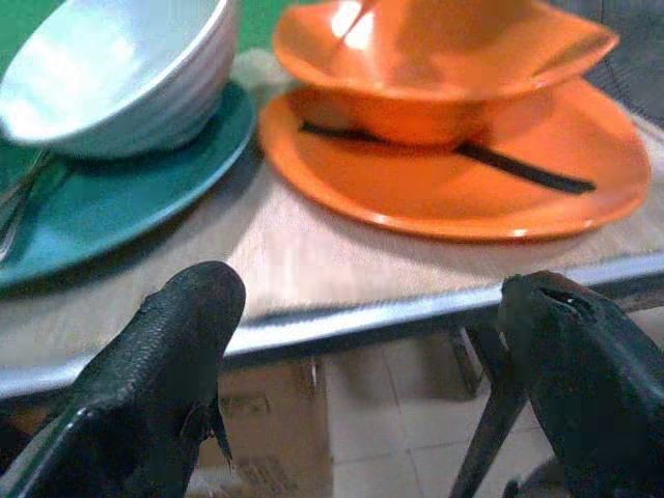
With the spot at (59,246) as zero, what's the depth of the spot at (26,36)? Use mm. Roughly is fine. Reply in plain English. The front-to-back separation from the spot at (59,246) back to the spot at (26,36) is 128 mm.
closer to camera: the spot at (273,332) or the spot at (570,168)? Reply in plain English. Between the spot at (273,332) and the spot at (570,168), the one closer to the camera is the spot at (273,332).
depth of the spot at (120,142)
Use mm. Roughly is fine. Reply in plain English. The distance from the camera to the spot at (120,142) is 198 mm.
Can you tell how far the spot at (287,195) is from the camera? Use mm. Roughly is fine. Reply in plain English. As far as I can tell, the spot at (287,195) is 204 mm from the camera.
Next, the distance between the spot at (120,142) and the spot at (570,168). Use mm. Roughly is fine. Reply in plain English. The estimated distance from the spot at (570,168) to the spot at (120,142) is 219 mm.
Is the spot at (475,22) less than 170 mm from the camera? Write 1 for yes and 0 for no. 0
